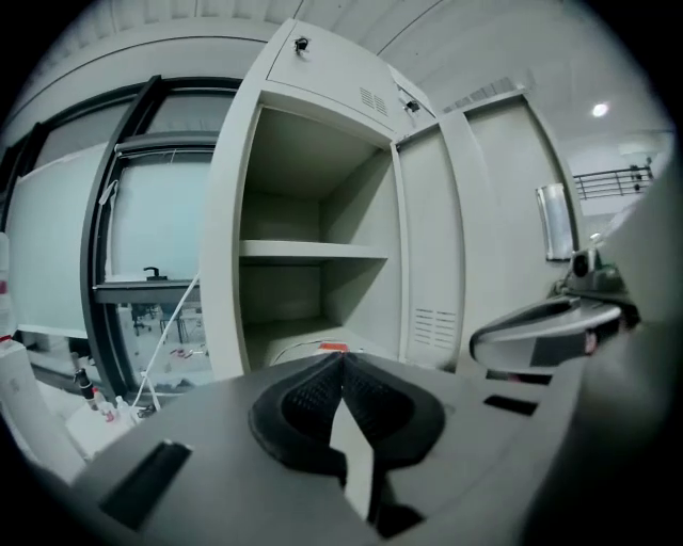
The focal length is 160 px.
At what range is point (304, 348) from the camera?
1.114 ft

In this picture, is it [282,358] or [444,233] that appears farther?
[282,358]

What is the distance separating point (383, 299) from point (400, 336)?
0.286 ft

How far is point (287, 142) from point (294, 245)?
0.225 m

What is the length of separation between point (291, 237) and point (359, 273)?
1.013 ft

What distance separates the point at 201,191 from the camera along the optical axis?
25.99 inches

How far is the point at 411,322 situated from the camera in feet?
0.872

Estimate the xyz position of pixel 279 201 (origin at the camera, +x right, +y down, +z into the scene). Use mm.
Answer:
(-226, -264, 539)

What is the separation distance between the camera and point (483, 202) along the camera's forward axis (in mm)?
159

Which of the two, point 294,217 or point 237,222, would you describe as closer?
point 237,222

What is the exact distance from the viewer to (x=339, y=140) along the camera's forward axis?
257 millimetres

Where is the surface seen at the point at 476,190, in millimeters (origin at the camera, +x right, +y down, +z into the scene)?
(181, -111, 164)

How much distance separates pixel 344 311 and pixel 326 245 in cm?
28.1

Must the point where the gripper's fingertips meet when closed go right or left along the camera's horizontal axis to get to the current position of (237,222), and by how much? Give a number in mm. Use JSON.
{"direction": "left", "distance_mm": 116}

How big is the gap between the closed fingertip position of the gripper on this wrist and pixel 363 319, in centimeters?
29.3

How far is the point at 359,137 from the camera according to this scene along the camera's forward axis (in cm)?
24.2

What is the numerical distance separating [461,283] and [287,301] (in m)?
0.525

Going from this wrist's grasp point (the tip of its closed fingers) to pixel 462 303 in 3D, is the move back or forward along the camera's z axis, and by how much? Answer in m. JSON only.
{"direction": "forward", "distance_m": 0.084}

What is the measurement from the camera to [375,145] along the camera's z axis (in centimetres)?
27.3

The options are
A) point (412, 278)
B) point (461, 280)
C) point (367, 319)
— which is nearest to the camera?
point (461, 280)

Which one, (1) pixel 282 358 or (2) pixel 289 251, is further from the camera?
(1) pixel 282 358

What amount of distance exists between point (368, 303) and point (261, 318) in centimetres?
38.3

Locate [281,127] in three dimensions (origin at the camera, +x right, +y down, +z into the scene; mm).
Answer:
(-103, -252, 211)

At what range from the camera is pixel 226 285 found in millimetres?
133

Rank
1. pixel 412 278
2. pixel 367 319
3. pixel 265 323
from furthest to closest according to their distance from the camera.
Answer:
pixel 265 323
pixel 367 319
pixel 412 278

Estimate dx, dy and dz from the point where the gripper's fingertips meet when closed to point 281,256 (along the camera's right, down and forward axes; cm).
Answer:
(-9.1, -7.7, 10.5)

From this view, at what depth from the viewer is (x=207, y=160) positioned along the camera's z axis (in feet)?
2.148
